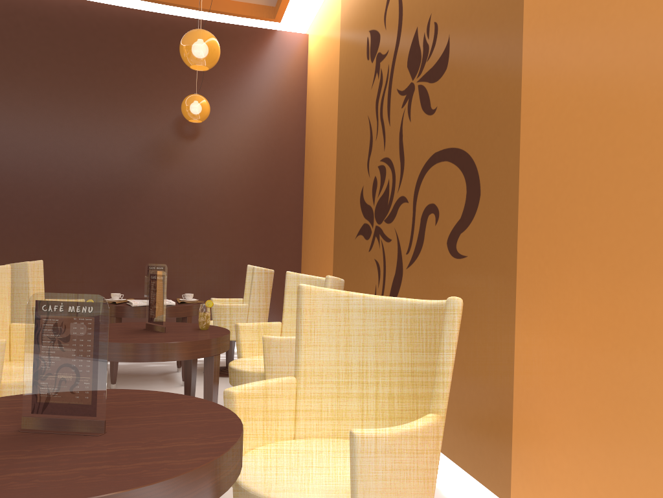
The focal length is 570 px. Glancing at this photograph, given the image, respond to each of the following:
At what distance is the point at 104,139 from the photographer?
20.5 feet

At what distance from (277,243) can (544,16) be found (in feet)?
15.9

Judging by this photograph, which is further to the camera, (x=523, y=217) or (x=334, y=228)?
(x=334, y=228)

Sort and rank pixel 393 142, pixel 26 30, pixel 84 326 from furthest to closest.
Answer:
pixel 26 30 → pixel 393 142 → pixel 84 326

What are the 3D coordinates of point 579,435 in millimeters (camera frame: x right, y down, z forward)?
(868, 651, 2007)

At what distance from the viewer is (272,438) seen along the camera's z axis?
2.03 meters

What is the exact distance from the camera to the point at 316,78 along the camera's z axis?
21.0 ft

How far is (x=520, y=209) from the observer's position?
241 cm

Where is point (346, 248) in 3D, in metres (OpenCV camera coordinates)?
(0.13, -0.01, 5.01)

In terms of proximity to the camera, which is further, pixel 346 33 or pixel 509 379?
pixel 346 33

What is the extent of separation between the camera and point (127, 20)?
634cm

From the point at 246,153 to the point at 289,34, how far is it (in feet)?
5.03

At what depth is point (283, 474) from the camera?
1.73 m

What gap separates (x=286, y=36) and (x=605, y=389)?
5.98 m

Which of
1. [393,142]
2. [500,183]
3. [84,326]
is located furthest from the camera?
[393,142]

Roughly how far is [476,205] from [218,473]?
6.30 ft

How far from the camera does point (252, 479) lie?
1685 millimetres

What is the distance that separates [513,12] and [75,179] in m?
5.07

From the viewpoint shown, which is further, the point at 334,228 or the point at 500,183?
the point at 334,228

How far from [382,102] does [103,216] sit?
359 centimetres

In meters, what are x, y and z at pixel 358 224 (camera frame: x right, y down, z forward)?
(0.22, -0.20, 4.67)

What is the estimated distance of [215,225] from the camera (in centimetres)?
663

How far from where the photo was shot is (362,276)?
4.51 m
